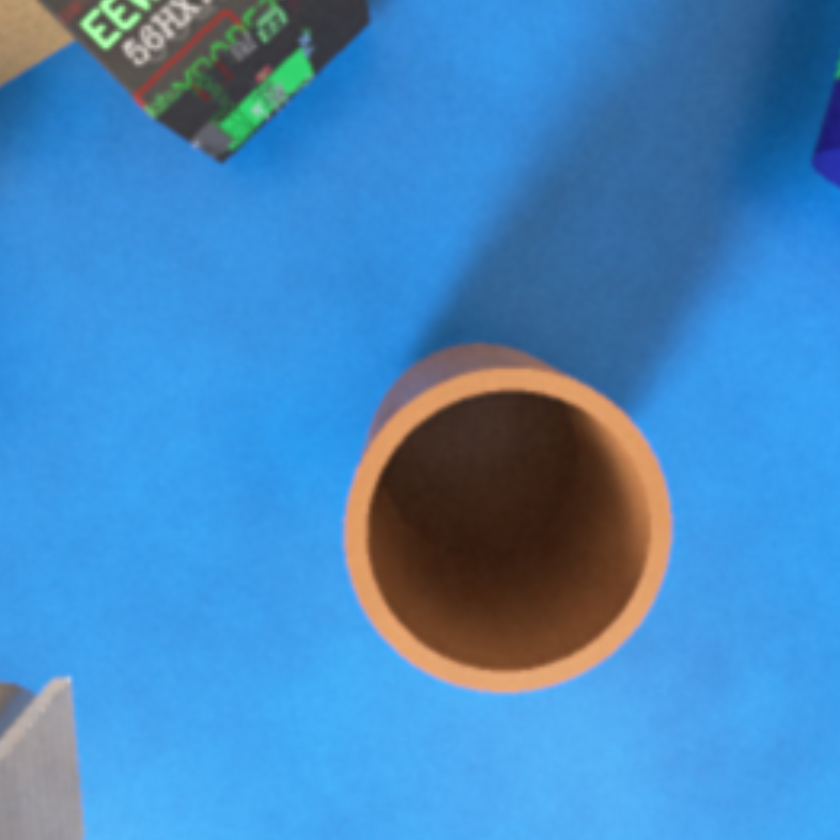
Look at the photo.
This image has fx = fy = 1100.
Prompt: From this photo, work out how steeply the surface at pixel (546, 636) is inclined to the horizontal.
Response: 90°

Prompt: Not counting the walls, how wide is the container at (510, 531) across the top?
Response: 41 millimetres

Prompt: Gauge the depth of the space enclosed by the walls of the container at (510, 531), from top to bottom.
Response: 72 millimetres

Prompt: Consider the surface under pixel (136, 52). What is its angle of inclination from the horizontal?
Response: 0°

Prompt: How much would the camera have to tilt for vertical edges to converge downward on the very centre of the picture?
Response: 7°

